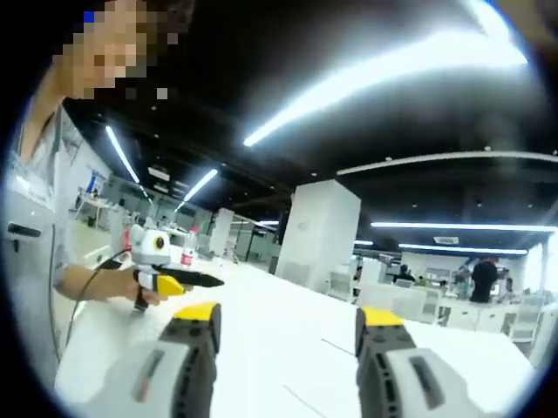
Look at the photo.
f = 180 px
The distance from the camera to the surface at (419,181) is 270 cm.
The distance from the camera to the surface at (320,223) is 309 cm.
The distance from the camera to the surface at (175,285) is 19 cm.
The distance from the camera to the surface at (241,104) is 217 cm.
The distance from the camera to the surface at (427,198) is 306 cm.
